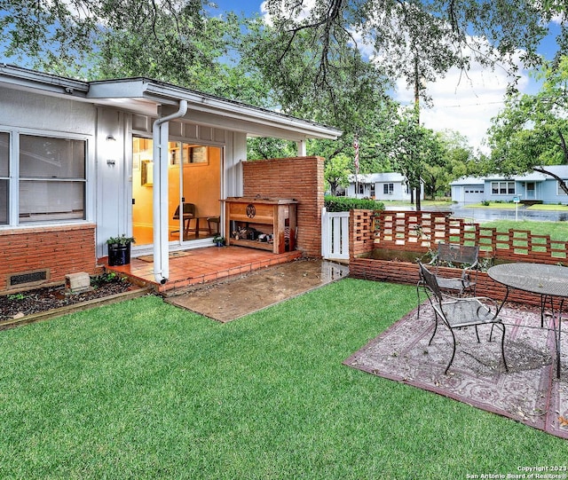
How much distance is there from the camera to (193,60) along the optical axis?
903 cm

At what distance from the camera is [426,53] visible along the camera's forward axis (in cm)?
747

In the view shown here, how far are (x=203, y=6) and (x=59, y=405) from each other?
7.82 m

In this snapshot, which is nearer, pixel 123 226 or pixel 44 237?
pixel 44 237

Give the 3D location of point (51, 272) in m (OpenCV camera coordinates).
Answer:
(-3.82, 0.54, 5.82)

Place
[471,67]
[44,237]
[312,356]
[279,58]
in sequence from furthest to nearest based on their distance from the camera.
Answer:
[279,58]
[471,67]
[44,237]
[312,356]

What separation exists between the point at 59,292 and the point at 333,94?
25.0ft

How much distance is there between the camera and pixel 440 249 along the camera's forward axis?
5281 millimetres

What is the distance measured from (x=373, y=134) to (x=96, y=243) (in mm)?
11982

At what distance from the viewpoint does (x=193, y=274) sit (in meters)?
6.05

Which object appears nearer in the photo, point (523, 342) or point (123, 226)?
point (523, 342)

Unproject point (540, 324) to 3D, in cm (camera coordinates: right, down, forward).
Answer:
(306, 101, 423)

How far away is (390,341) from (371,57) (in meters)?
7.28

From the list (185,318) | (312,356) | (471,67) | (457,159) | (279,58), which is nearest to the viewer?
(312,356)

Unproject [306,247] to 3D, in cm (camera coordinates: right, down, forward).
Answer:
(54, 17, 841)

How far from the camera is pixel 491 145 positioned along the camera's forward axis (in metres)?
17.5

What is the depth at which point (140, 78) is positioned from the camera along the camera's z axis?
5.08 metres

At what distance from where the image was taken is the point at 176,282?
18.3ft

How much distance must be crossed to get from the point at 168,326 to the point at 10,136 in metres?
3.96

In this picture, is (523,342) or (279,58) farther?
(279,58)

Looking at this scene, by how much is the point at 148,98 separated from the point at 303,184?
13.3ft

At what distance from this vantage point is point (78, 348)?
11.8ft

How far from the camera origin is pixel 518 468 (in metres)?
2.03
